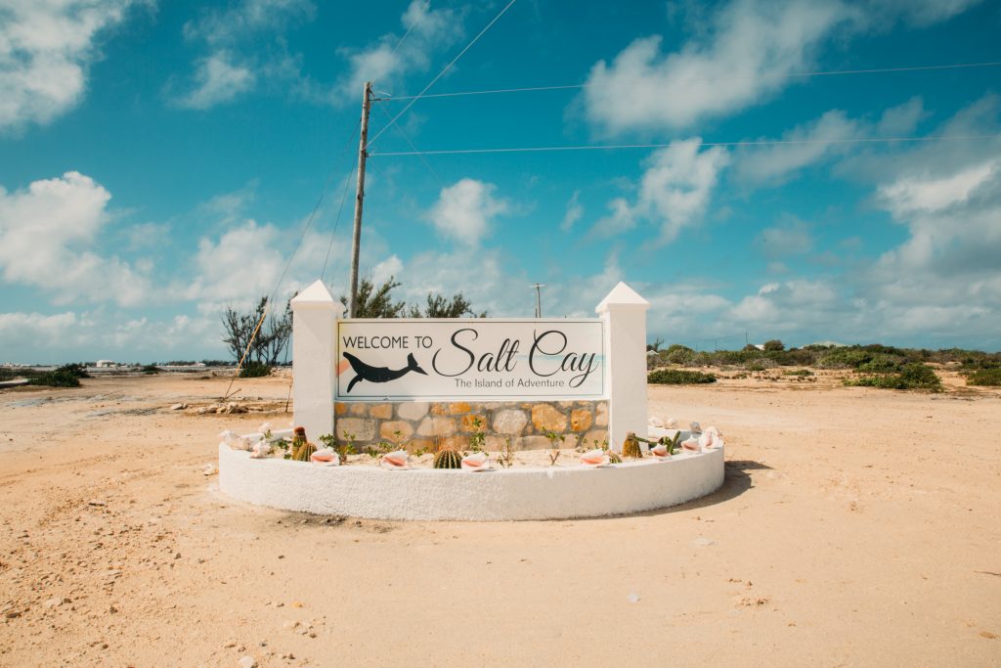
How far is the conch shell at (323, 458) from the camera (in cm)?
694.1
